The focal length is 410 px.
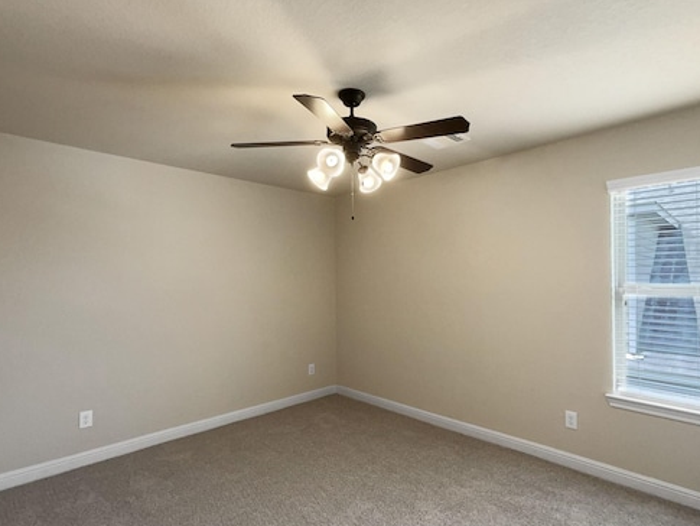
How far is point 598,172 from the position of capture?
2.83m

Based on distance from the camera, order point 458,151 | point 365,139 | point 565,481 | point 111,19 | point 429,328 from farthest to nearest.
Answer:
point 429,328 > point 458,151 > point 565,481 > point 365,139 > point 111,19

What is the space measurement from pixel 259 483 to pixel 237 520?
44 centimetres

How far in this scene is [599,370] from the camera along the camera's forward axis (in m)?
2.81

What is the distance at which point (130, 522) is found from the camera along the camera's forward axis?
7.97 ft

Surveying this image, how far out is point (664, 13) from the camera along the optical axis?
157 centimetres

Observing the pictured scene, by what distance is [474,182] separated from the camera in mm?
3614

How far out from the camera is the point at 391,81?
2152 millimetres

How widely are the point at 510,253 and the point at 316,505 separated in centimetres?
236

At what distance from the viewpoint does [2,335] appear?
116 inches

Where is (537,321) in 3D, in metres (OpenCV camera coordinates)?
(1.50, 0.46, 3.16)

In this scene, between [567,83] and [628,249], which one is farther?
[628,249]

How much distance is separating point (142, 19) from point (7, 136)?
2039mm

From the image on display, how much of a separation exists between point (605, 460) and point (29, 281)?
14.0 feet

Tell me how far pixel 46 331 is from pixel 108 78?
1977 mm

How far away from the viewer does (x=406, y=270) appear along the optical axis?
4.23m

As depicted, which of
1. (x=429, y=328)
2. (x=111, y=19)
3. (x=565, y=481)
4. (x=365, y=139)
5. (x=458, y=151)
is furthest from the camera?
(x=429, y=328)

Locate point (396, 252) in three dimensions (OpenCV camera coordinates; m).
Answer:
(0.51, -0.11, 4.32)

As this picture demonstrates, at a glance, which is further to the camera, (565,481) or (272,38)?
(565,481)

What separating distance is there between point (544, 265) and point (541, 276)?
3.7 inches

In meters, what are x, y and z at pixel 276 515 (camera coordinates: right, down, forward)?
(-0.43, 1.52, 2.47)

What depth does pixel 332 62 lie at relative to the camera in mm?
1978

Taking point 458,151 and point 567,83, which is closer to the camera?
point 567,83
